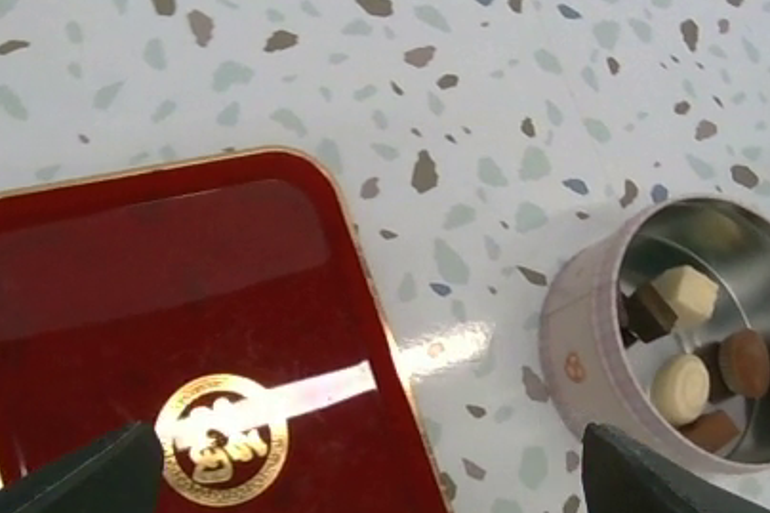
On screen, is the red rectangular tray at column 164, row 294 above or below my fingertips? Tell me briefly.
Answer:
The red rectangular tray at column 164, row 294 appears above the fingertips in the frame.
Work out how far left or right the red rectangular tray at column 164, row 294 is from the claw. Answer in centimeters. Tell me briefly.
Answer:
Around 10 centimetres left.
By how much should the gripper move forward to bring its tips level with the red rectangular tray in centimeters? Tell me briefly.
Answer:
Roughly 14 centimetres.
